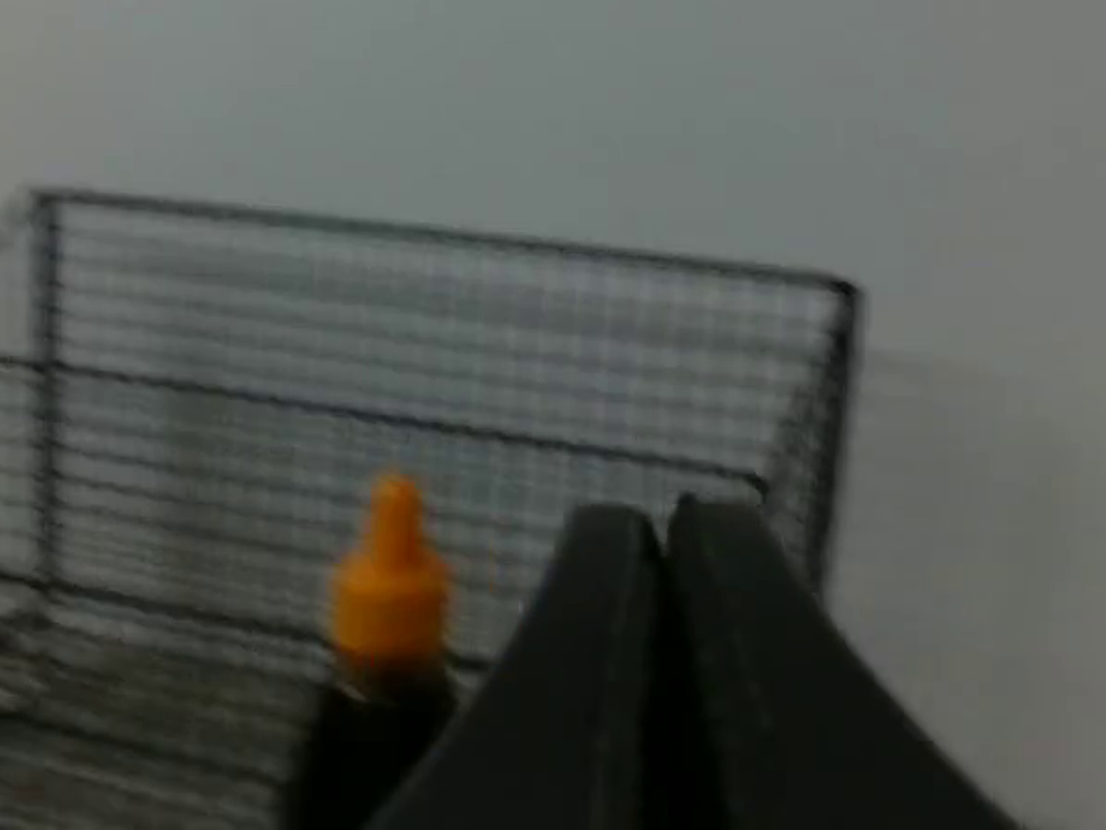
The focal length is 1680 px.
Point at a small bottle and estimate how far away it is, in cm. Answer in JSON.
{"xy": [384, 706], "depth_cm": 46.0}
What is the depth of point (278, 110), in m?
0.732
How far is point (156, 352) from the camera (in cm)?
78.0
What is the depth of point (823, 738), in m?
0.083
